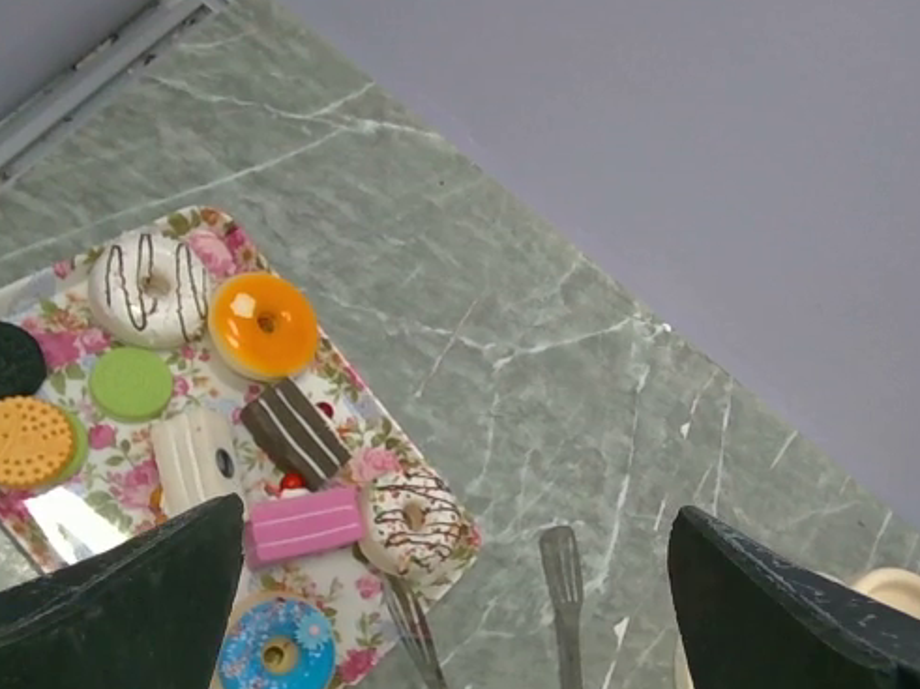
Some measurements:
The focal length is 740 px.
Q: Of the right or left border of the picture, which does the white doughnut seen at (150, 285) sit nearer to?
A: left
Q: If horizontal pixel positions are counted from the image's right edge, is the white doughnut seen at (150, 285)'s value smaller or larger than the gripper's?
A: larger
